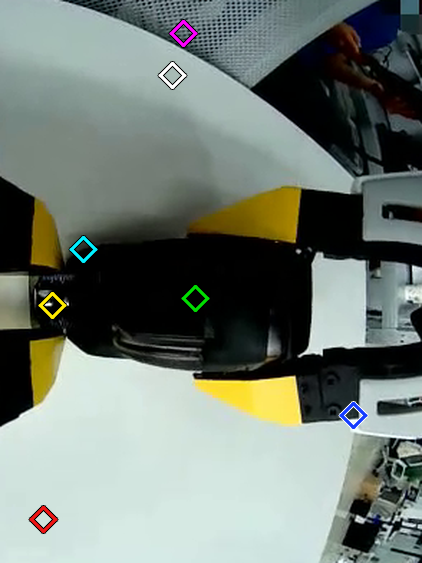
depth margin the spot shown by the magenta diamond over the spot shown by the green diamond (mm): 90
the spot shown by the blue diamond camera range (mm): 98
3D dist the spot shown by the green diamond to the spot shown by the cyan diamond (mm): 71
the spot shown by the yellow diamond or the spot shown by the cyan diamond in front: spot shown by the yellow diamond
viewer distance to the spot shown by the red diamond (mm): 104
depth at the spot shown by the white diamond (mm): 172
